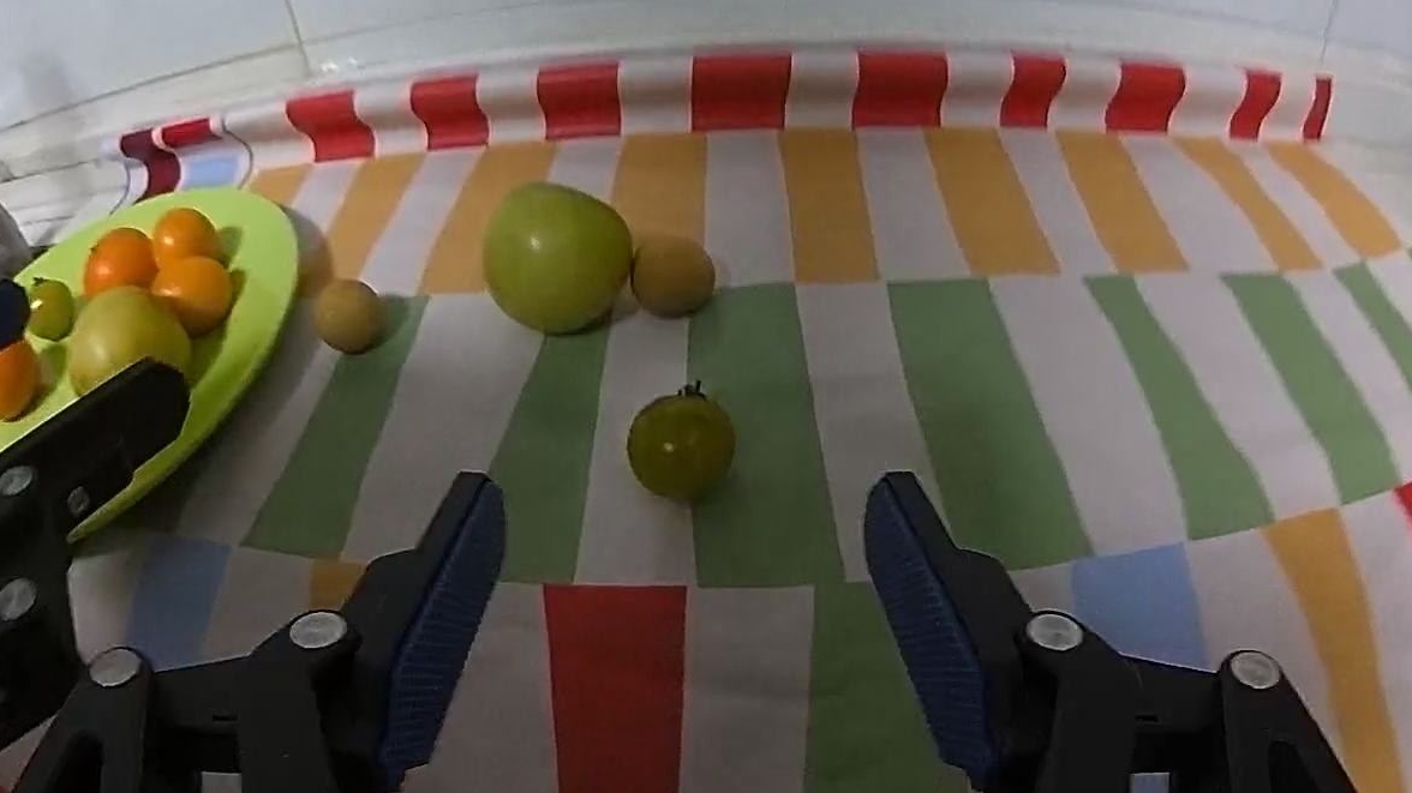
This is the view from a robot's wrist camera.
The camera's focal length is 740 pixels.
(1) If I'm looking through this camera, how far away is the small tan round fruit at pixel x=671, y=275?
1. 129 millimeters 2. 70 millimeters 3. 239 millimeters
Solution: 3. 239 millimeters
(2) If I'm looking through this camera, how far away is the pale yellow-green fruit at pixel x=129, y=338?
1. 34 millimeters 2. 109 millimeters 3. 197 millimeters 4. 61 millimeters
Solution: 3. 197 millimeters
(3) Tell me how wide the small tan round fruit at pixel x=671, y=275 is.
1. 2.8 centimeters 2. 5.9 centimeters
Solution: 1. 2.8 centimeters
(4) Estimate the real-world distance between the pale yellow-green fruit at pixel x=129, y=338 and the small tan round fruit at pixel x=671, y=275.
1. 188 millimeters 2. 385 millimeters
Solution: 1. 188 millimeters
